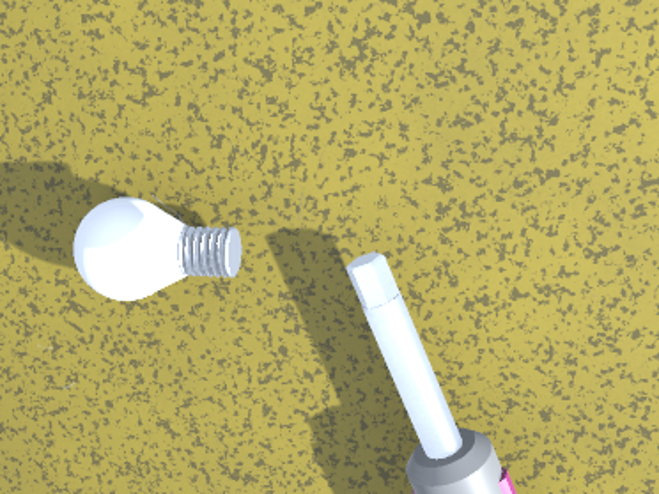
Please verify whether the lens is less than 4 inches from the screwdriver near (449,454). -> No.
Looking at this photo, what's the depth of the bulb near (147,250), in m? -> 0.177 metres.
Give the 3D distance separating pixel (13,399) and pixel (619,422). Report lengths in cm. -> 16.3 centimetres.
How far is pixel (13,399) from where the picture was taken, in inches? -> 8.8 inches.
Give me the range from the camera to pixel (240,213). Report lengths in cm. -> 19.3 centimetres.
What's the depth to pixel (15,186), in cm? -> 20.1 centimetres.
